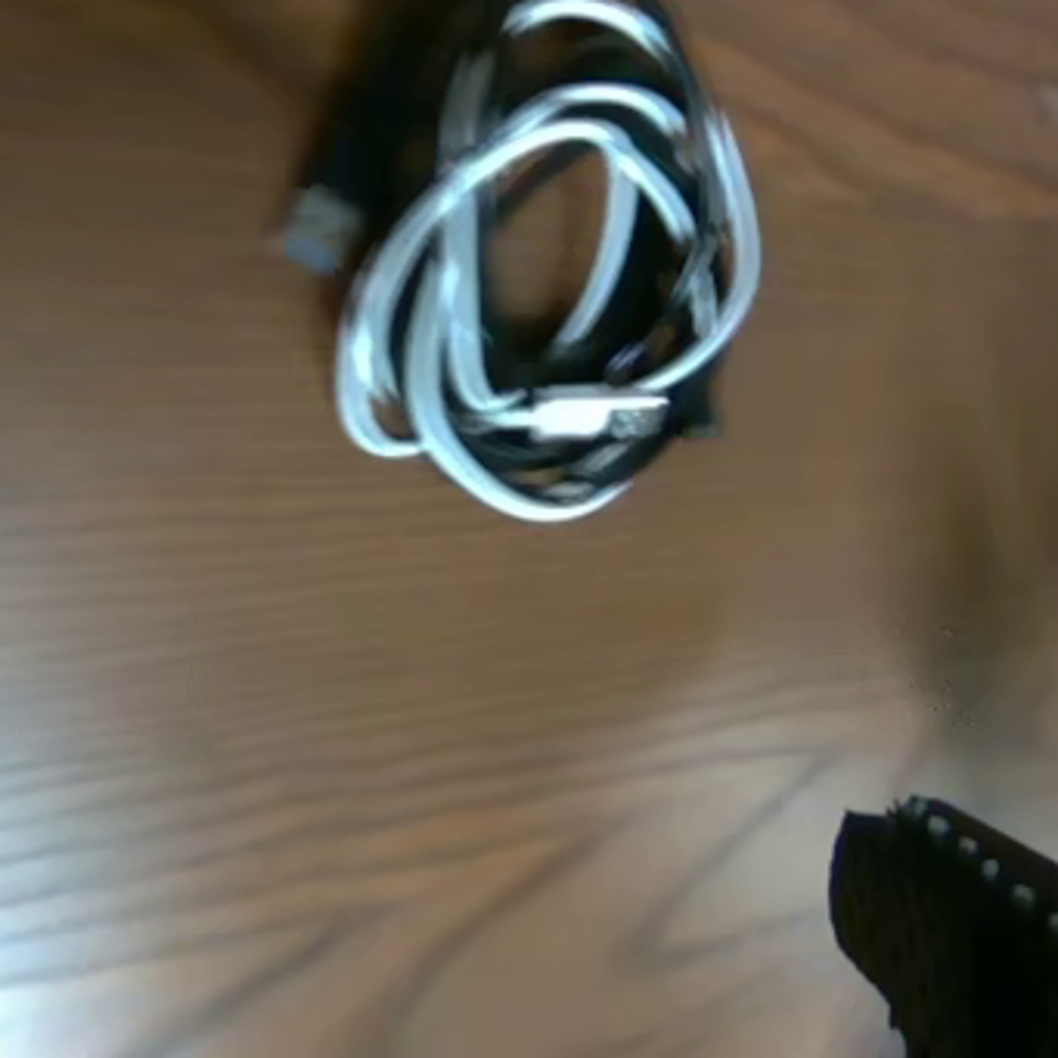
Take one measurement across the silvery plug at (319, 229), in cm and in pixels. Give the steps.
Physical span ≈ 1.6 cm
Edge pixels: (301, 266), (337, 194)
Span in the image = √((337 − 301)² + (266 − 194)²) = 80 px
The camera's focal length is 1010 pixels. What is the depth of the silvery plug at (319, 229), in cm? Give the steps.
Distance = focal length × physical span / span in the image = 1010 × 1.6 / 80 = 20.2 cm
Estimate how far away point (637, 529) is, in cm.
26.8
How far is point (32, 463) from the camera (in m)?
0.176
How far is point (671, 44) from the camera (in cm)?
20.9
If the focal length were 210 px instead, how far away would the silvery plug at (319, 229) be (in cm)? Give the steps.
Distance = focal length × physical span / span in the image = 210 × 1.6 / 80 = 4.2 cm
